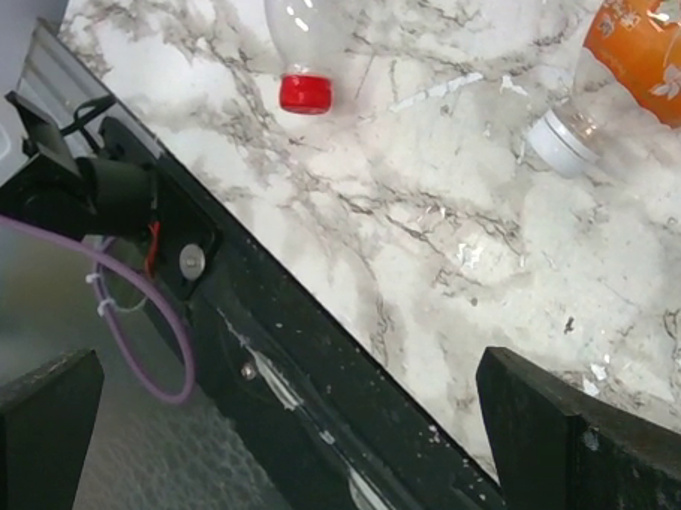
Operator: Camera-to-spot at pixel <309, 337> range? A rough figure will do. Reply in plain English.
Robot: In camera coordinates, the spot at pixel <309, 337> has a depth of 17 inches.
Operator: The spot at pixel <491, 85> vs the spot at pixel <321, 385>, which is nearer the lens? Reply in plain English.
Robot: Of the spot at pixel <491, 85> and the spot at pixel <321, 385>, the shallower in depth is the spot at pixel <491, 85>.
Operator: which is nearer, the spot at pixel <395, 422> or the spot at pixel <78, 234>
Reply in plain English.
Robot: Between the spot at pixel <395, 422> and the spot at pixel <78, 234>, the one that comes first in depth is the spot at pixel <395, 422>.
Operator: Need depth of the spot at pixel <38, 356> from the camera. A rough figure will do. Reply in plain English.
Robot: From the viewpoint of this photo, the spot at pixel <38, 356> is 27 inches away.
